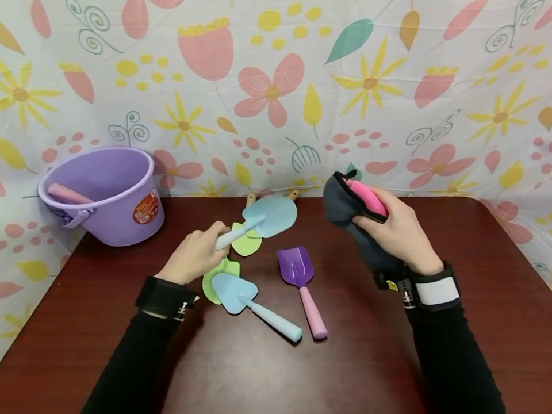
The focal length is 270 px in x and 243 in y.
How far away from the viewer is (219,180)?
2.259 ft

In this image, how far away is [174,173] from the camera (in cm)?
66.6

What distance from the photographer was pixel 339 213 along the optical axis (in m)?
0.430

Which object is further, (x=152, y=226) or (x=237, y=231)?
(x=152, y=226)

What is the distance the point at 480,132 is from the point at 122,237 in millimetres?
790

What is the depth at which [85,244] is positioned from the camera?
0.628 m

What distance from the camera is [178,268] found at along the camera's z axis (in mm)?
414

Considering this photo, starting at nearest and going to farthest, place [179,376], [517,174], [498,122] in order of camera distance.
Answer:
[179,376], [498,122], [517,174]

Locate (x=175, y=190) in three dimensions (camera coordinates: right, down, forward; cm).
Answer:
(-26.6, -5.0, 72.1)

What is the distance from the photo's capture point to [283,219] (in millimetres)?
455

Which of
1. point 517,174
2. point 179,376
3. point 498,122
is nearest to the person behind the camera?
point 179,376

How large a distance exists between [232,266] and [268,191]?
10.13 inches

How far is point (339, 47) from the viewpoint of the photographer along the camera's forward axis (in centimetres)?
43.5

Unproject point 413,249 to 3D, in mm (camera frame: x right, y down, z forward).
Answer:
(184, 63, 366)

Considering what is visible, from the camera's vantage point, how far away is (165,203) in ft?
2.410

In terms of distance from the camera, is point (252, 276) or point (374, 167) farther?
point (374, 167)

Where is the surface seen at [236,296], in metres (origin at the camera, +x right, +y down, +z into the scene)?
(-0.076, 0.190, 0.520)

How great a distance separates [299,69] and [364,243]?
0.346 meters

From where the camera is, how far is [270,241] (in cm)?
63.7

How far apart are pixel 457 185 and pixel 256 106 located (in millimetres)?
564

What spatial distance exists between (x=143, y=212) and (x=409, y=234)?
19.77 inches

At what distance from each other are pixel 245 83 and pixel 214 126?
0.117m
